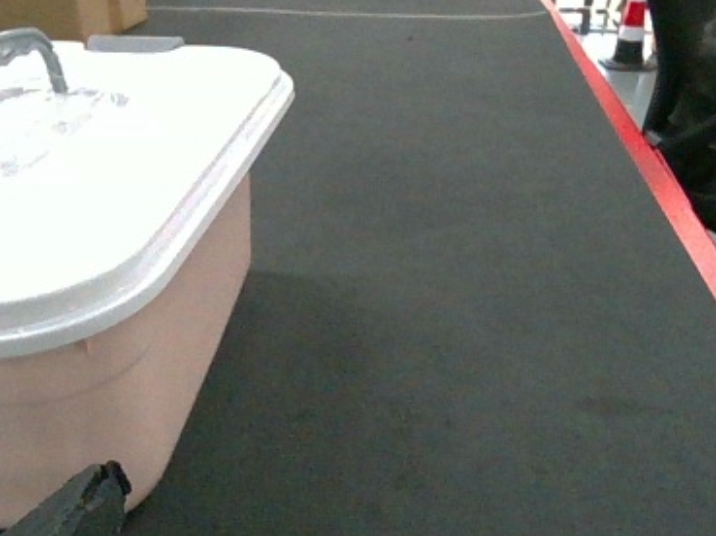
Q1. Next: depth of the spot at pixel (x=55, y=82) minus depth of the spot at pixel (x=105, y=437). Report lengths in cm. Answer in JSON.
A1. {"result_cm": 11.3}

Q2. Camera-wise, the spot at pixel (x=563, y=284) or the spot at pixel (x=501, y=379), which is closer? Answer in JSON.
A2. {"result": "spot at pixel (x=501, y=379)"}

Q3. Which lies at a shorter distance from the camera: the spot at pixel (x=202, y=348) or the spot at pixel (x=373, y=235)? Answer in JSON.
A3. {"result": "spot at pixel (x=202, y=348)"}

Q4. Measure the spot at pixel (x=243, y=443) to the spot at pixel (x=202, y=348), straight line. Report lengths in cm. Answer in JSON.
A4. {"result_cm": 5.9}

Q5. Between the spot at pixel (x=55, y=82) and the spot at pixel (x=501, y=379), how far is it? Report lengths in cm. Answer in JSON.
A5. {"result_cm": 31.4}

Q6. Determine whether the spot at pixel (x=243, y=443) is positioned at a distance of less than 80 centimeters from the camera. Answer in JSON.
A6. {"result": true}

